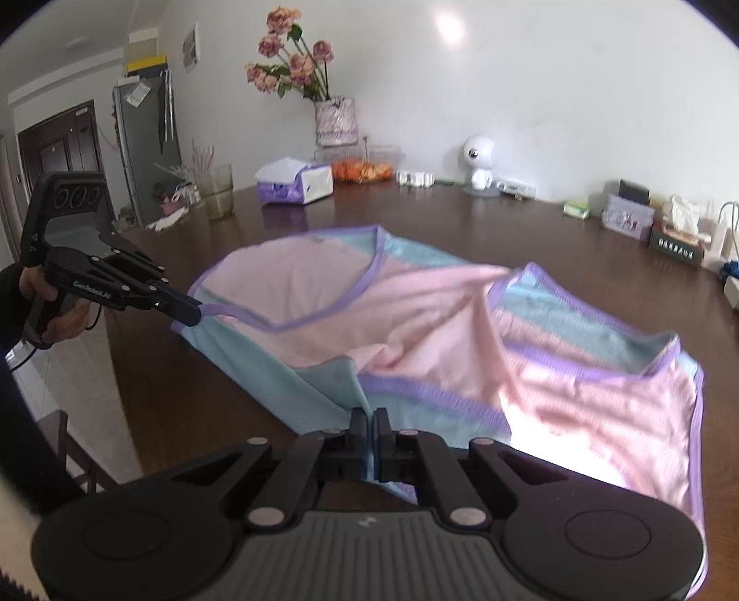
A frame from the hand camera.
**Question:** What distance is pixel (195, 145) from the camera at? Tell me briefly.
**Answer:** Its depth is about 2135 millimetres.

**Question:** which is deeper pixel (397, 82) or pixel (304, 213)
Tell me briefly.
**Answer:** Pixel (397, 82), I'd say.

**Question:** depth from camera for pixel (419, 315)
Tell me briefly.
**Answer:** About 279 millimetres from the camera.

**Question:** Please estimate how far pixel (419, 315) lies from pixel (112, 251). Tell me briefly.
**Answer:** Just about 286 millimetres.

**Question:** Compute the depth of pixel (257, 315) in camera coordinates. Tell me briefly.
**Answer:** 307 millimetres.

**Question:** Give the depth of pixel (112, 251) relative to the camera. Tell me briefly.
**Answer:** Roughly 246 millimetres from the viewpoint.

**Question:** How far from the camera would you say pixel (151, 272) is? Tell me briefly.
**Answer:** Roughly 262 millimetres from the viewpoint.

